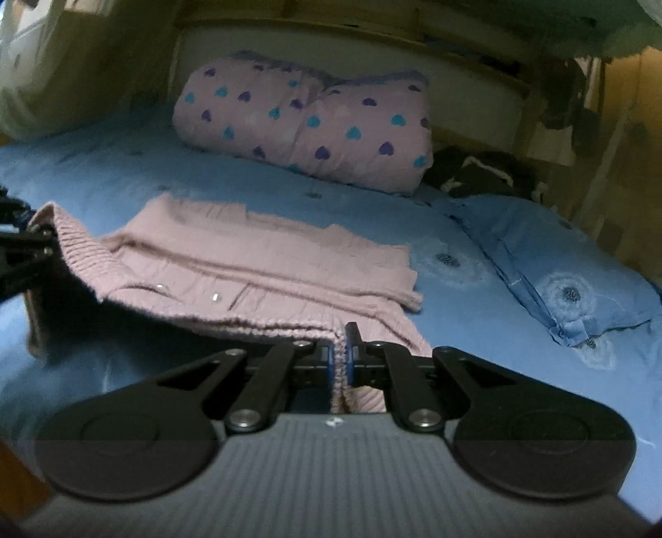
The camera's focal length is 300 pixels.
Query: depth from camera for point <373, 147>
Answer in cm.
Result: 83.4 cm
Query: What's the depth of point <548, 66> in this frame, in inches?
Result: 38.3 in
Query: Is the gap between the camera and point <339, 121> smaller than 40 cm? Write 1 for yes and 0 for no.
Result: 0
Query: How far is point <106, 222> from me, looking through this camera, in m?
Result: 0.402 m
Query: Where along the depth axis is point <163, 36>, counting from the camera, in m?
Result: 1.113 m
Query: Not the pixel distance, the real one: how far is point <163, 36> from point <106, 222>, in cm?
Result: 139.5 cm
